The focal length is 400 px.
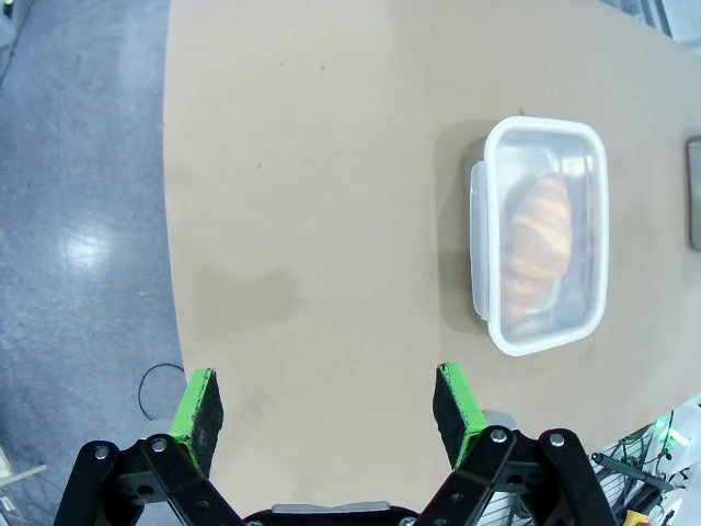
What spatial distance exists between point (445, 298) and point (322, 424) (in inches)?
6.39

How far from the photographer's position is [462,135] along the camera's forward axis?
0.328 m

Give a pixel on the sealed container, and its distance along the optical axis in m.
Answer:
(542, 248), 0.361 m

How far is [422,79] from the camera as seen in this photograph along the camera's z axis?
0.313 metres

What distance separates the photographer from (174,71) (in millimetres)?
275

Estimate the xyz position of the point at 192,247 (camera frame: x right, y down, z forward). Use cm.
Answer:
(-12.0, -2.0, 30.4)

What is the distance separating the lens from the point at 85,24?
3.134 feet

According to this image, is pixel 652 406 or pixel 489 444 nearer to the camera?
pixel 489 444

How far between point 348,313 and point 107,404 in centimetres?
125.6

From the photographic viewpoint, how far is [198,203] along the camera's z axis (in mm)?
299

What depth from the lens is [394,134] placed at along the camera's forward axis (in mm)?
317

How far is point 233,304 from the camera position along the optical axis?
12.51 inches

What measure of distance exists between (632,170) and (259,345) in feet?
1.488

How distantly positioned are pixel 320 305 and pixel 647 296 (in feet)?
1.382

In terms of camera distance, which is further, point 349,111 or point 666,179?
point 666,179

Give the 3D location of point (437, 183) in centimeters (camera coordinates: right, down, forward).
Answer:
(8.3, -7.6, 33.1)

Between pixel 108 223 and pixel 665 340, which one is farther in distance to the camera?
pixel 108 223

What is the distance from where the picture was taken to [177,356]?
3.915ft
